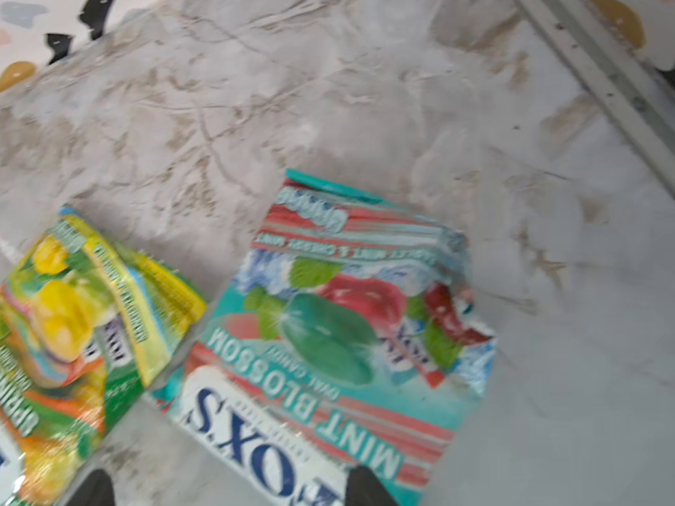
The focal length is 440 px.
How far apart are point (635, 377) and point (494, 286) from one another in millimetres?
60

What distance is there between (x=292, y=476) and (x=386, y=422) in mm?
43

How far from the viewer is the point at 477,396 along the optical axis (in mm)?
199

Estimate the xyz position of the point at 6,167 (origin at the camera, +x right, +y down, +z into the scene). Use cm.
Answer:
(-27.4, -6.7, 30.7)

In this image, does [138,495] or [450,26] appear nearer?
[138,495]

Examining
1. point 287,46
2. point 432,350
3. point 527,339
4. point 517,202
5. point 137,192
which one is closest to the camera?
point 432,350

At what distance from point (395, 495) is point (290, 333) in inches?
2.78

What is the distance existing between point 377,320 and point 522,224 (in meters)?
0.09

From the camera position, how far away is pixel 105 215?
10.91 inches

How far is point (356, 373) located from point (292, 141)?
0.15 m

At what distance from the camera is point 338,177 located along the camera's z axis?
0.27 metres

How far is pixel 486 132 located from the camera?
0.26 metres

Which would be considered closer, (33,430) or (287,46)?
(33,430)

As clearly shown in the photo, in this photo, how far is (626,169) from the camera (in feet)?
0.81

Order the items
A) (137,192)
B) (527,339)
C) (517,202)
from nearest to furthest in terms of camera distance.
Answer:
(527,339) < (517,202) < (137,192)

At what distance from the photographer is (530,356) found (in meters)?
0.22

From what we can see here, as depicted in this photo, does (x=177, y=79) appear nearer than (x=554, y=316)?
No

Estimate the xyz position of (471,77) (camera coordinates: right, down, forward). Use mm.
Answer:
(73, -95, 276)

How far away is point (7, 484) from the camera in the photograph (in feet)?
0.63

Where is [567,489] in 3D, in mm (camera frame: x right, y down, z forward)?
(87, 88, 204)

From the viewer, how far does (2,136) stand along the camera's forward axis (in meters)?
0.32

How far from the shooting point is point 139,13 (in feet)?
1.15

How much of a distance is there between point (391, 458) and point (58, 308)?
0.638 ft
